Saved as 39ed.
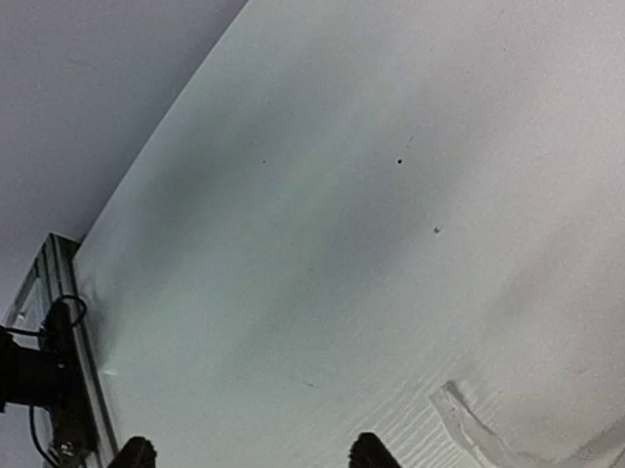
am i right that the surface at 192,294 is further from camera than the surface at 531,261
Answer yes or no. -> Yes
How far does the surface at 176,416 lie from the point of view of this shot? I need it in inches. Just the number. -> 13.7
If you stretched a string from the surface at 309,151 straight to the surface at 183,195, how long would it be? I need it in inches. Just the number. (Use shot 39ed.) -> 5.9
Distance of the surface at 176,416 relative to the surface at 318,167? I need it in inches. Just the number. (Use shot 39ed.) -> 8.7
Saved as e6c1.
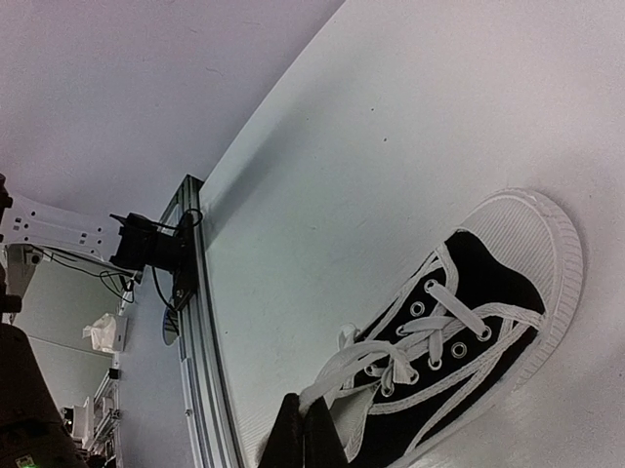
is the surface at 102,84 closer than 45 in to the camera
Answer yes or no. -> Yes
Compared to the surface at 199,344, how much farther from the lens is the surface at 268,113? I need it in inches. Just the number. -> 4.1
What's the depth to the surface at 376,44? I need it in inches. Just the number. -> 15.1
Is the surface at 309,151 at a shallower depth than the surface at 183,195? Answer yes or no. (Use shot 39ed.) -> Yes
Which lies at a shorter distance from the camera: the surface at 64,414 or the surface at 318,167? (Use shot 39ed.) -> surface at 318,167
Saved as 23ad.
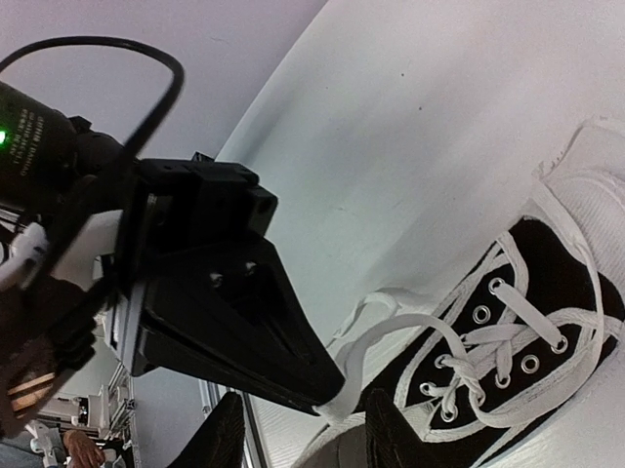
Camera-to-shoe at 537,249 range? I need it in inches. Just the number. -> 5.3
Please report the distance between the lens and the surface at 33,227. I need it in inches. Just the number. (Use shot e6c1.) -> 13.1
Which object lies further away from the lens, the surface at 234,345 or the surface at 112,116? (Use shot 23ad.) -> surface at 112,116
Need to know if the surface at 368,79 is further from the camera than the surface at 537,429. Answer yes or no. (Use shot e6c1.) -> Yes
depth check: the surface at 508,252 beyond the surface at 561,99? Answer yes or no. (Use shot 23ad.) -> No
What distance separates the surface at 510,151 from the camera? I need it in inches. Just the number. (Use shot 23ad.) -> 7.7
